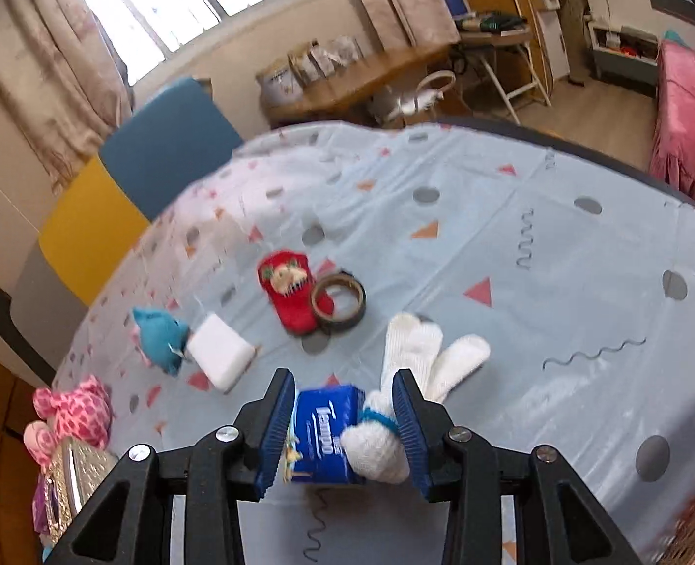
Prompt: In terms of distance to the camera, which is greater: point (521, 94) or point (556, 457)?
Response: point (521, 94)

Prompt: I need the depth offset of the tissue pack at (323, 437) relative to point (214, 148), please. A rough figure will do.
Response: about -0.59 meters

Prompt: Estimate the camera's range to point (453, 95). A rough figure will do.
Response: about 0.86 meters

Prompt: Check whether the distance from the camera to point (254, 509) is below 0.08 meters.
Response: no

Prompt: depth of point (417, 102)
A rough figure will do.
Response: about 0.77 meters

